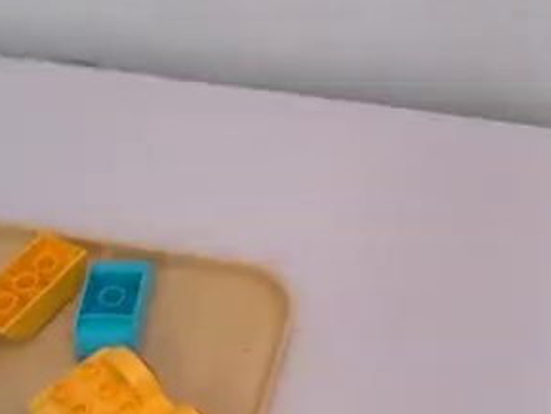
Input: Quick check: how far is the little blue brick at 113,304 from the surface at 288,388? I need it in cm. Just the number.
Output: 10.3
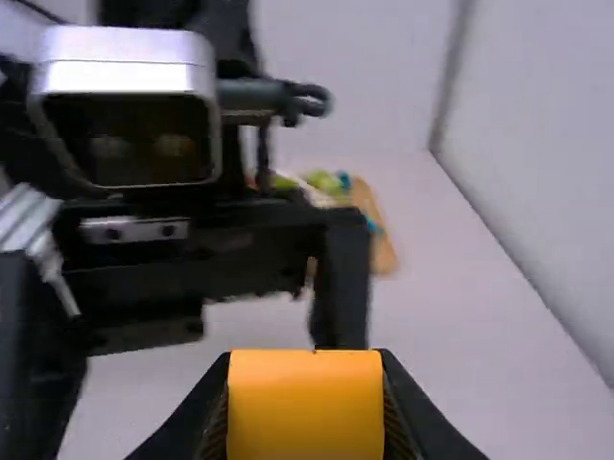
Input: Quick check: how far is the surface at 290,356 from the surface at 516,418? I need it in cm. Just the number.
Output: 37.6
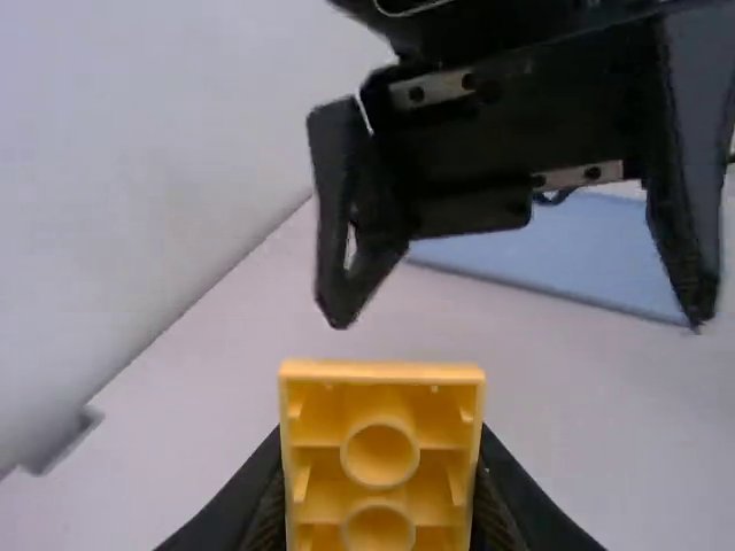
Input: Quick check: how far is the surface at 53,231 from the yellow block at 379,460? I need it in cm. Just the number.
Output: 43.9
